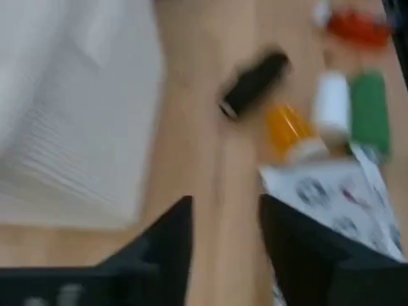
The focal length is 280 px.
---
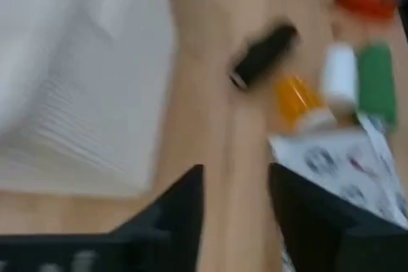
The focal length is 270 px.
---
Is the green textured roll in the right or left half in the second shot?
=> right
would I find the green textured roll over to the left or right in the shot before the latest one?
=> right
